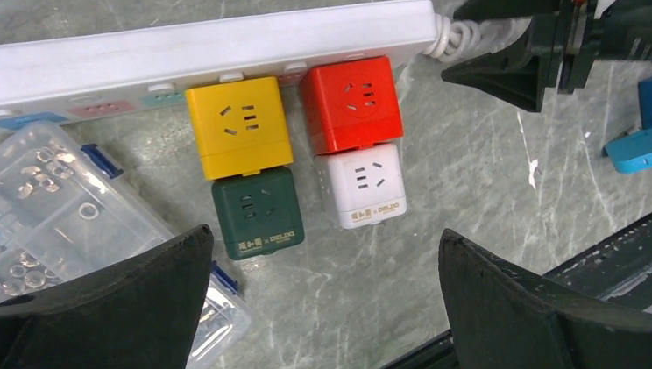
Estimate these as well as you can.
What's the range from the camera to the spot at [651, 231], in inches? 18.1in
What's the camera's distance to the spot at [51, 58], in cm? 20.2cm
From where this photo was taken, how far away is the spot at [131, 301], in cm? 9.2cm
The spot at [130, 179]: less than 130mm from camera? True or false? False
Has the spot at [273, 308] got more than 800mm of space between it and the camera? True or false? False
